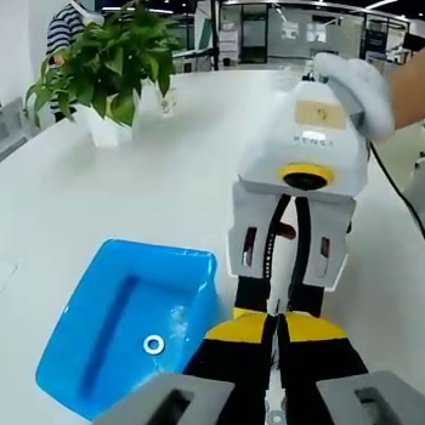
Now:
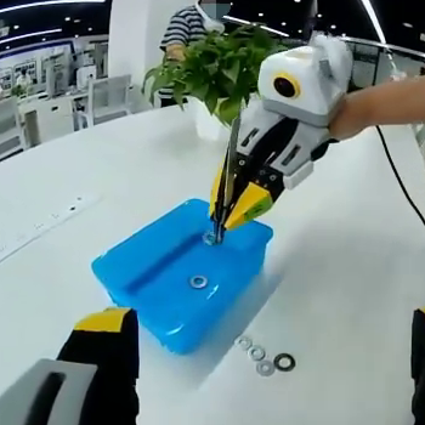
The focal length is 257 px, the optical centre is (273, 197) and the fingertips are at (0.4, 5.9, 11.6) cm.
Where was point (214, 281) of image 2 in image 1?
[171, 338]
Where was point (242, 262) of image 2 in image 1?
[193, 302]
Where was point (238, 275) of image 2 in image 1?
[194, 320]
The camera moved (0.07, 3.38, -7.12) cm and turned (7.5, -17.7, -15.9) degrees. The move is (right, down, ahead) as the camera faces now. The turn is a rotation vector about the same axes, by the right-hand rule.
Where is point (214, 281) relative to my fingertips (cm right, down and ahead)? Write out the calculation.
Same point in image 1: (171, 338)
Lens distortion: too large to triangulate
Depth ≈ 27.0 cm
Right of the camera ≈ -6.6 cm
Down from the camera ≈ 9.3 cm
From the fingertips = (right, down, depth) − fingertips = (-6.6, 9.3, 27.0) − (0.4, 5.9, 11.6) = (-7.0, 3.4, 15.4) cm
Between the fingers? no
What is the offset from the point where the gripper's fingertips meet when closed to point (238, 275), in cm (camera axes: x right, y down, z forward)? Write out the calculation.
Same point in image 1: (194, 320)
Lens distortion: too large to triangulate
Depth ≈ 24.0 cm
Right of the camera ≈ -3.4 cm
Down from the camera ≈ 7.5 cm
From the fingertips = (right, down, depth) − fingertips = (-3.4, 7.5, 24.0) − (0.4, 5.9, 11.6) = (-3.8, 1.6, 12.4) cm
Between the fingers? no
